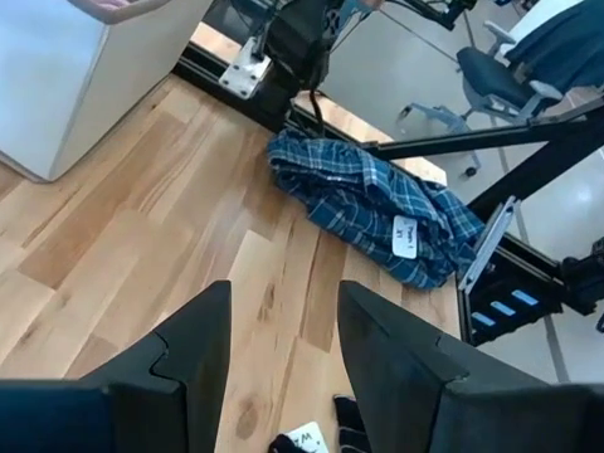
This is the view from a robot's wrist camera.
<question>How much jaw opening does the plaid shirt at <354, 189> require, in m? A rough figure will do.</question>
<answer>0.1</answer>
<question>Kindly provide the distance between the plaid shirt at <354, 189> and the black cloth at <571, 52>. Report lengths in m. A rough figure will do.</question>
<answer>2.8</answer>
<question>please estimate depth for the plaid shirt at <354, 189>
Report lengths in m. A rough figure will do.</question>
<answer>0.5</answer>
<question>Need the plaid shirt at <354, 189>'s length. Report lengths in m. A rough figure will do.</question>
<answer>0.3</answer>
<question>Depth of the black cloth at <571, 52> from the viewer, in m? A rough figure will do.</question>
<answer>2.4</answer>
